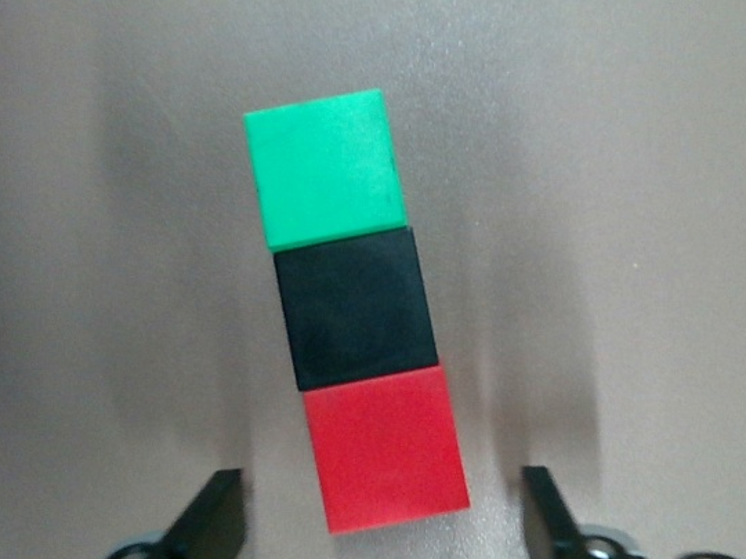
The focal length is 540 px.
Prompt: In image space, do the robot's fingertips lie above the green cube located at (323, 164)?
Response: No

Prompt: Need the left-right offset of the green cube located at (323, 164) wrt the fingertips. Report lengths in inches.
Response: Left by 0.5 inches

